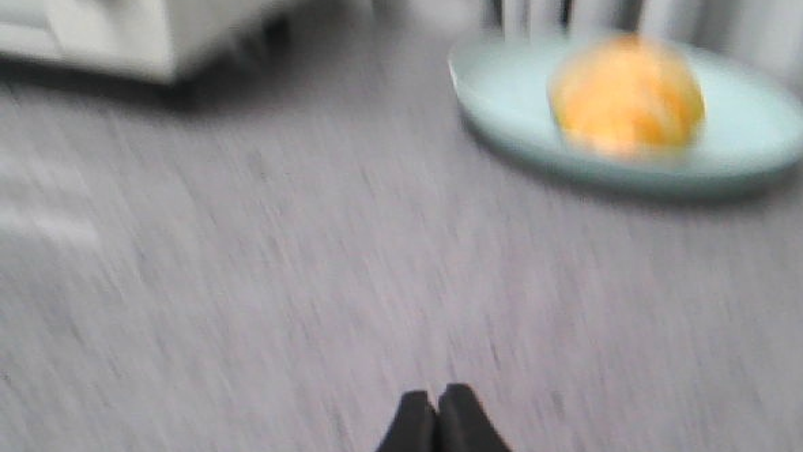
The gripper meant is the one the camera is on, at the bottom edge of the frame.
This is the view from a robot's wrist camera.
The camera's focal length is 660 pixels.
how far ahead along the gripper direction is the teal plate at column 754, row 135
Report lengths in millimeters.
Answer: 302 millimeters
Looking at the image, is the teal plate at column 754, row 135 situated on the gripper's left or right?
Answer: Right
